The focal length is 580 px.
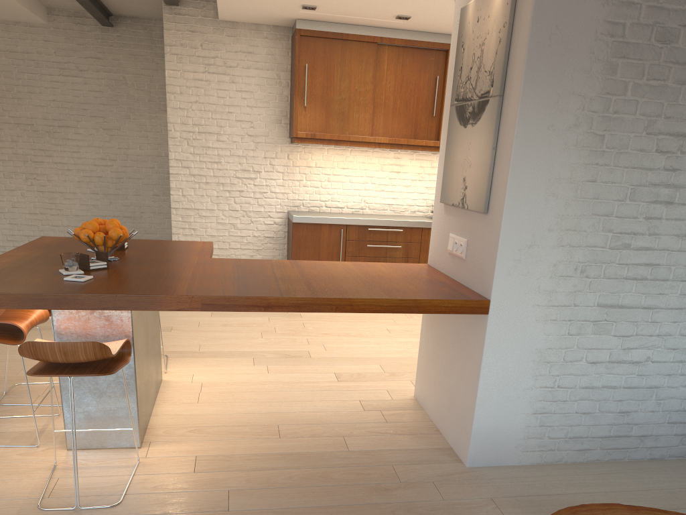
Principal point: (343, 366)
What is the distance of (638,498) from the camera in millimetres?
2938

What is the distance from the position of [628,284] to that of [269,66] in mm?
4939

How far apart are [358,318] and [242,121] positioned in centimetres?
260

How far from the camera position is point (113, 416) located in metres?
3.05

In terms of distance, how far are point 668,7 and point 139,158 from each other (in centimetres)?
682

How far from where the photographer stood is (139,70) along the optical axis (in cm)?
746

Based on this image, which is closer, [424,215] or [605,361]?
[605,361]

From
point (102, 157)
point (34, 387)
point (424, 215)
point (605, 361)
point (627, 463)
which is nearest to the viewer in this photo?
point (605, 361)

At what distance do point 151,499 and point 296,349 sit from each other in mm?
2376

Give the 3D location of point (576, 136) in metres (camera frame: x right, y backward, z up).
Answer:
(1.05, -2.64, 1.04)

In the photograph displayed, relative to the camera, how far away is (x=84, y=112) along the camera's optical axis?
296 inches

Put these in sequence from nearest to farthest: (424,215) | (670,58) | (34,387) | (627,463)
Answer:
1. (670,58)
2. (627,463)
3. (34,387)
4. (424,215)

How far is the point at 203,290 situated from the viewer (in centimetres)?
270

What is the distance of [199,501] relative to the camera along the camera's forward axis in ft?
8.85

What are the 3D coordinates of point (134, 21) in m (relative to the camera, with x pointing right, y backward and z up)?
(-2.60, -7.27, 4.30)

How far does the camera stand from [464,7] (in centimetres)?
307

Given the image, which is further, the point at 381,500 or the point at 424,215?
the point at 424,215

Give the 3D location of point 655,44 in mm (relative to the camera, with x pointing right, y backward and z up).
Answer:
(1370, -2560, 1409)

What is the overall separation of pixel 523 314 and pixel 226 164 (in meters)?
4.74

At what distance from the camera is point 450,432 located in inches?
133

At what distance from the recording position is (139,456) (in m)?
3.05

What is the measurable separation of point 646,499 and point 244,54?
5.79m

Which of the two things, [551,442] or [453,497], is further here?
[551,442]
